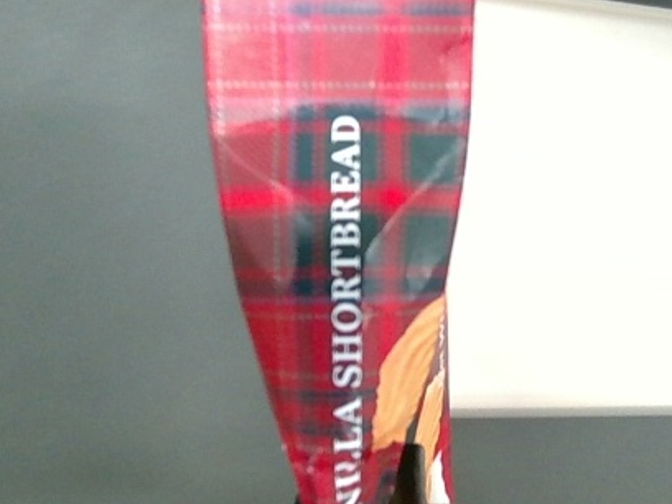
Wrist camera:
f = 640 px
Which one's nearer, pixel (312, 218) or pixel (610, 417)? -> Pixel (312, 218).
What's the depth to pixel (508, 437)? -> 44.1 cm.
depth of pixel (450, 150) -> 9.0 cm.
